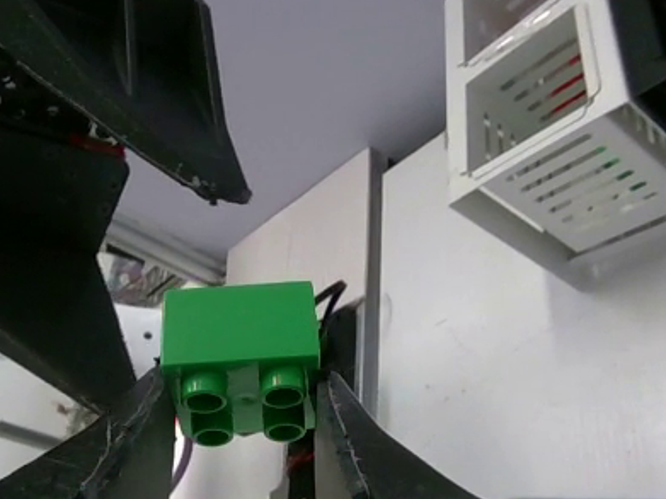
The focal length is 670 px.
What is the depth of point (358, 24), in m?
0.606
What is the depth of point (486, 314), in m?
0.503
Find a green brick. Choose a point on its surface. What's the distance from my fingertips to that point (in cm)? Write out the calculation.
Where the fingertips would meet: at (245, 380), depth ~ 14.9 cm
Green brick: at (239, 344), depth ~ 13.3 cm
Forward = object depth - fingertip depth = 13.3 - 14.9 = -1.6 cm
Right of the fingertips ~ -0.1 cm
Down from the fingertips ~ -0.9 cm
Straight-line distance = sqrt(forward**2 + right**2 + down**2) = sqrt((-1.6)**2 + (-0.1)**2 + (-0.9)**2) = 1.8 cm
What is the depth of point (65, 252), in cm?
23.3
